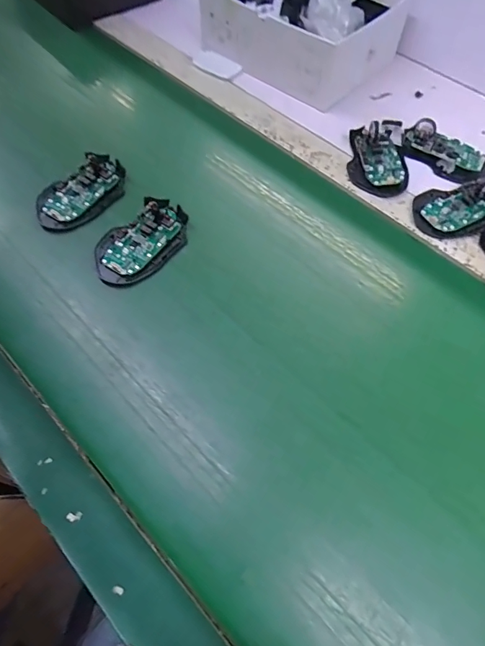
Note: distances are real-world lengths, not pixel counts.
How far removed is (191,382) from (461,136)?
1.620 feet

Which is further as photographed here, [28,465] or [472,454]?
[472,454]

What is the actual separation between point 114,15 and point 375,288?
0.647 m

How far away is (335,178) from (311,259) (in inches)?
5.45

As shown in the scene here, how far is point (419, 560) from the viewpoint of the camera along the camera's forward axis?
364 mm

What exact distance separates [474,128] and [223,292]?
1.422ft

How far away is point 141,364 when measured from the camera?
397 mm

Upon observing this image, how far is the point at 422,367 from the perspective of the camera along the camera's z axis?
426 mm

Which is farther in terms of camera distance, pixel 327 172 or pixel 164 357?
pixel 327 172

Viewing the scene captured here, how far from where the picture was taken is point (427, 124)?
1.749 feet

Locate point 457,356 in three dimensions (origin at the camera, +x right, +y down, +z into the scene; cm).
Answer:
(21.4, 3.3, 42.5)

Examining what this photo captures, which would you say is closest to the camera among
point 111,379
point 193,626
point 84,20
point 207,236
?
point 193,626

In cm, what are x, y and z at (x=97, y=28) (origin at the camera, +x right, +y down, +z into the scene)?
(-23.3, -47.3, 68.4)

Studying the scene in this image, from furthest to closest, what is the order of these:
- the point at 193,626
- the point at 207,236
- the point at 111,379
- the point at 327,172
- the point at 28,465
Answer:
the point at 327,172
the point at 207,236
the point at 111,379
the point at 28,465
the point at 193,626

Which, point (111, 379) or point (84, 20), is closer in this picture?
point (111, 379)

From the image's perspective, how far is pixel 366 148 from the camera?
537 mm

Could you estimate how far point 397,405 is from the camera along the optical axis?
418 mm

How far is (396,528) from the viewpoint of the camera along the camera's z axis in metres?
0.377

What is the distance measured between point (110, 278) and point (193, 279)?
0.286ft

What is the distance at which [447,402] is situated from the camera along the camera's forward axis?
1.373 ft

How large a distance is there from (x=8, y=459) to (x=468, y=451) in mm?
414

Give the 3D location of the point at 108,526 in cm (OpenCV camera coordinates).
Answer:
(-10.3, 15.7, 32.8)

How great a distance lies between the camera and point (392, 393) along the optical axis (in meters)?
0.421
